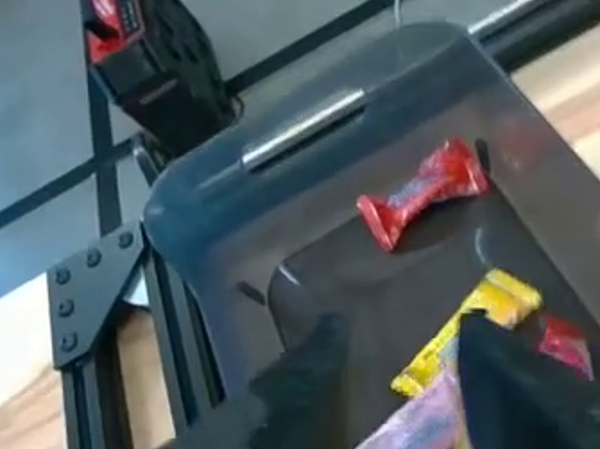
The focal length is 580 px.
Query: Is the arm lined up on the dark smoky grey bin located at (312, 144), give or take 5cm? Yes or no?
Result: yes
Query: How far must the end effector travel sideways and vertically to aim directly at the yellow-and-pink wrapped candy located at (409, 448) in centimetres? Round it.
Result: 1cm right; 9cm down
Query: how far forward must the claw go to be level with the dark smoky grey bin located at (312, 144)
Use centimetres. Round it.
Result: ~15cm
